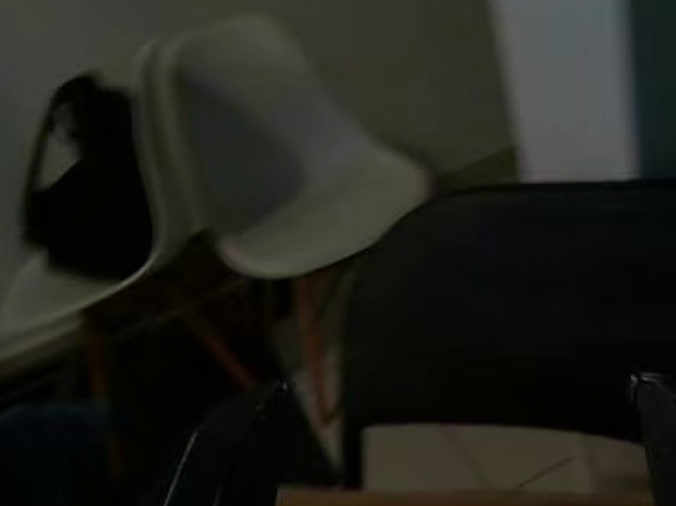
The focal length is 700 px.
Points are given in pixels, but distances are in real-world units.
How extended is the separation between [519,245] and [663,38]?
0.511 ft

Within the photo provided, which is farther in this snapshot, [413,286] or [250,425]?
[413,286]

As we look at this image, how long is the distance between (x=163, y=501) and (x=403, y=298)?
0.428m

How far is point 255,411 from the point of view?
0.095 meters

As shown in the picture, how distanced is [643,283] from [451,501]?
0.576ft

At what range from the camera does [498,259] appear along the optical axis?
0.464 meters

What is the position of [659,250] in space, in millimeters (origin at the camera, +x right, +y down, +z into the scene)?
(192, -2, 407)

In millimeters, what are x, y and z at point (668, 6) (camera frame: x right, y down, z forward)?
(203, -152, 426)

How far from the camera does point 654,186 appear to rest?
1.358 ft

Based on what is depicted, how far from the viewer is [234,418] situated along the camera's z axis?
0.093 m

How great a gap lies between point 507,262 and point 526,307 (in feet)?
0.106

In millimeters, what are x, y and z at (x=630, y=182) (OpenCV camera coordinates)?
(180, -44, 423)

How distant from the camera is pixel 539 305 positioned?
446 millimetres

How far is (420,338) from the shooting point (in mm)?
493

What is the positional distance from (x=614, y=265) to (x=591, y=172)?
4.04 inches

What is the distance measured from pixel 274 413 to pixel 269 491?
0.011 metres

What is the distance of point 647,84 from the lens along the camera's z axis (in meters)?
0.439

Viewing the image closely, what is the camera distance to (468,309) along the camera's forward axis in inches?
18.60

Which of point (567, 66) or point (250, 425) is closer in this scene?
point (250, 425)

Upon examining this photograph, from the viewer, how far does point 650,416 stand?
0.102 m
